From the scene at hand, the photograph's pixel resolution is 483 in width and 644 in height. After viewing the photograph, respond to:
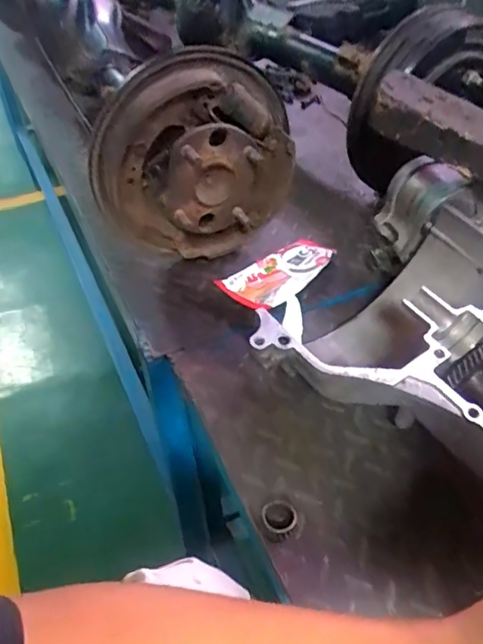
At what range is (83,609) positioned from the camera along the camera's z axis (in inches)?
12.48

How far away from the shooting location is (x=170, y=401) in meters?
0.982

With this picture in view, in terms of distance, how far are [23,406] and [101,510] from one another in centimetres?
44.7

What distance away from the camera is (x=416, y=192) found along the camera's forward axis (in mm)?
636

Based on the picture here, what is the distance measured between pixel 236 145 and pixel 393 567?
19.06 inches

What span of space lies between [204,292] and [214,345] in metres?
0.119

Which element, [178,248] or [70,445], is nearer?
[178,248]

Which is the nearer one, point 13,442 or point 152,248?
point 152,248

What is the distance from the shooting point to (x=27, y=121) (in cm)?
178.5

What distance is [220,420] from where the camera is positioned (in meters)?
0.552

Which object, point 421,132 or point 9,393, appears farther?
point 9,393

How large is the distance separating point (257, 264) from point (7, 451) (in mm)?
1022

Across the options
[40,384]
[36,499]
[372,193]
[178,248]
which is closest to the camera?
[178,248]

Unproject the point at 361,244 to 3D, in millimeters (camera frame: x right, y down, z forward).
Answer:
(183, -118, 803)

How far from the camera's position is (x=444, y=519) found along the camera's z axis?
464 millimetres

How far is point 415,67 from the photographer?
2.299ft

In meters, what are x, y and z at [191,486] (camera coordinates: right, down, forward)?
(-0.097, 0.319, 1.010)

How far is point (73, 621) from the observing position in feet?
1.022

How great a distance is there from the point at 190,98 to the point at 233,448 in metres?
0.396

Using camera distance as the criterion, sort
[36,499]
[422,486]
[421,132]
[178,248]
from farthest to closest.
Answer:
[36,499], [178,248], [421,132], [422,486]

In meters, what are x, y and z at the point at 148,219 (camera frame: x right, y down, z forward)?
(-0.122, -0.135, 0.690)

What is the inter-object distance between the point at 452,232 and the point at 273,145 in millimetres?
253

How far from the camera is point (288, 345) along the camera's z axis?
45.1 cm
